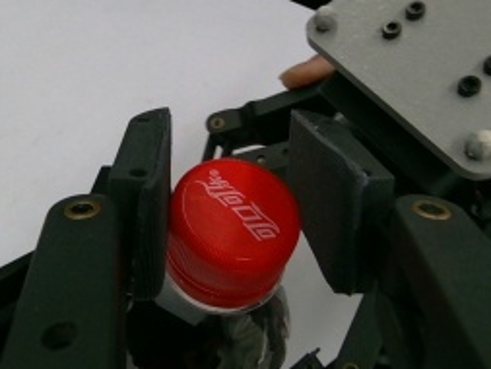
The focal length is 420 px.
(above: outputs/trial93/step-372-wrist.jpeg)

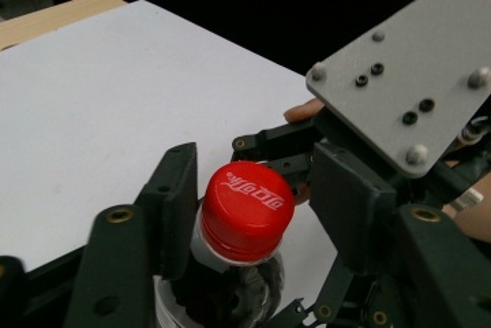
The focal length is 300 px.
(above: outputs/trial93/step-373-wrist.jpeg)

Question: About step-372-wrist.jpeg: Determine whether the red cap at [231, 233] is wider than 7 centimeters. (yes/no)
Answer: no

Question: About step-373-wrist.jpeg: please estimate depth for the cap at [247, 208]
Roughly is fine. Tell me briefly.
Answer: Its depth is about 10 centimeters.

